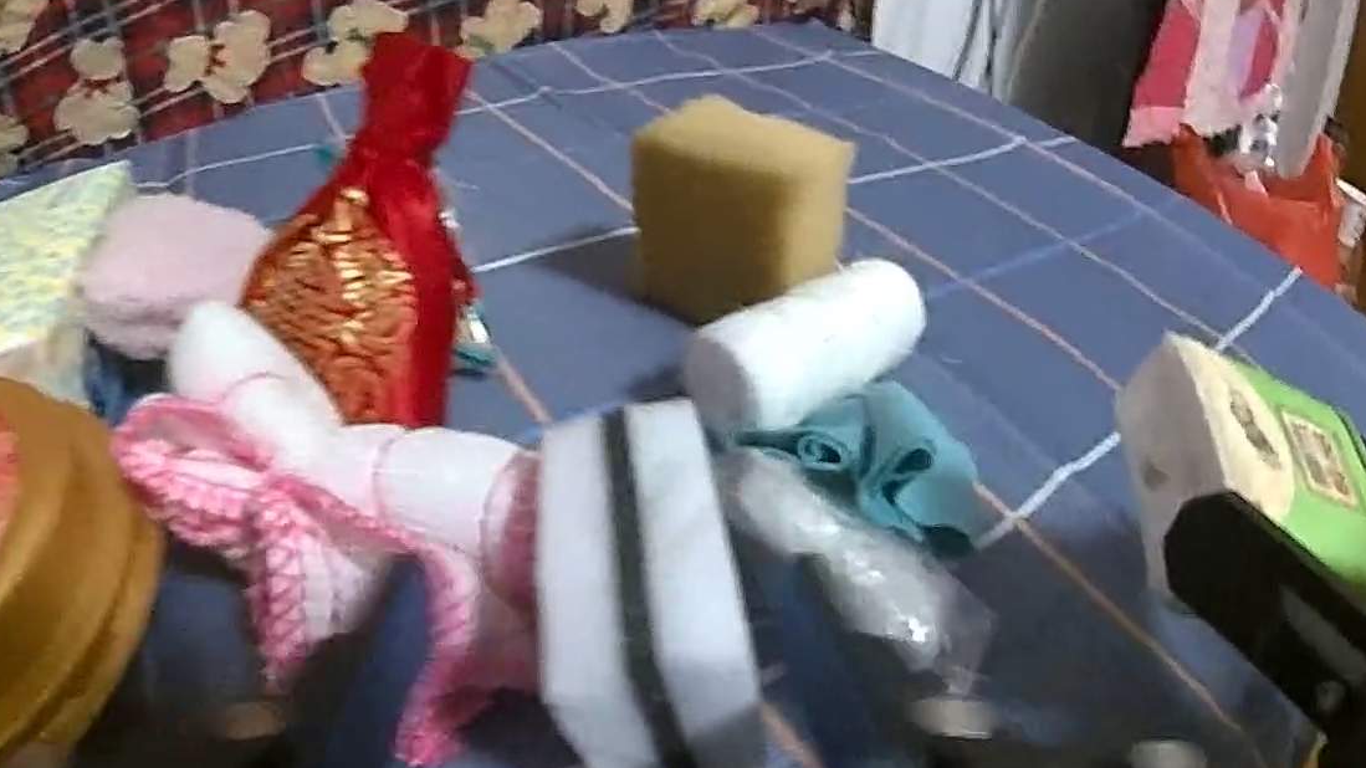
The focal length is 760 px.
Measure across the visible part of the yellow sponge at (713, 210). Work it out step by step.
Real span ~ 6.5 cm
Edge pixels: (635, 210), (844, 210)
Span in pixels = 844 - 635 = 209 px
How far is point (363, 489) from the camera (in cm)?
12.7
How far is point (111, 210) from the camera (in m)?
0.220
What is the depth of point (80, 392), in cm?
17.9
